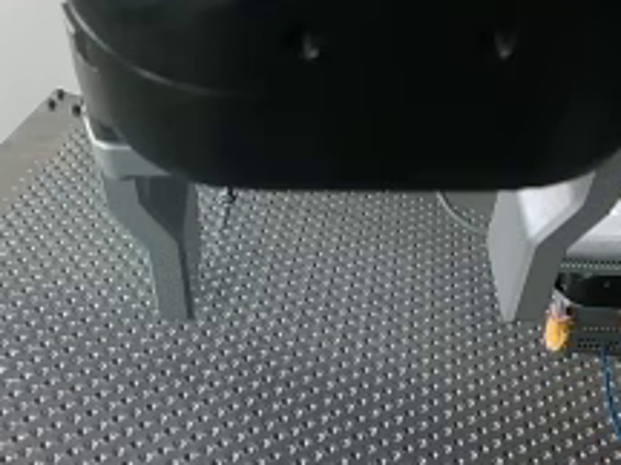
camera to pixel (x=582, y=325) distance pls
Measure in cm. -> About 62.5 cm
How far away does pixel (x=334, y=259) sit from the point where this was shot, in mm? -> About 878 mm
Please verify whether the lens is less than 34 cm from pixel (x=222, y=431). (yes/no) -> No
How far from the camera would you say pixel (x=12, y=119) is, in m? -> About 1.637 m
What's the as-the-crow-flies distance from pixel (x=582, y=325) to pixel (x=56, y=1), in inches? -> About 46.0 in
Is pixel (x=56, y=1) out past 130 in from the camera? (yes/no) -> No
